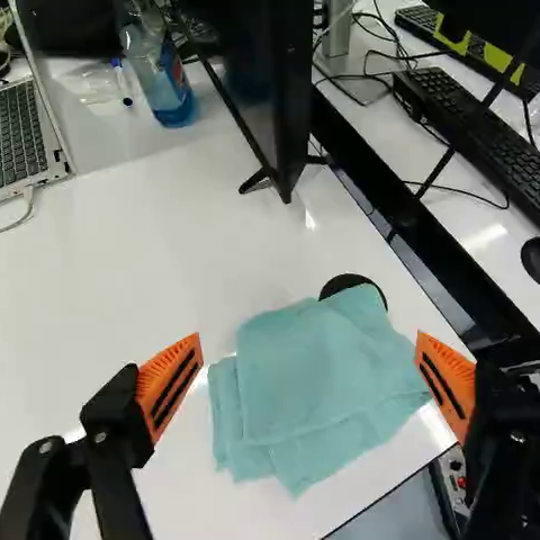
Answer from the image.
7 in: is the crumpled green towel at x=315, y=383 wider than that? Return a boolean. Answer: true
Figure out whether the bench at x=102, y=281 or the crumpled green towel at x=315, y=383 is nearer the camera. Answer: crumpled green towel
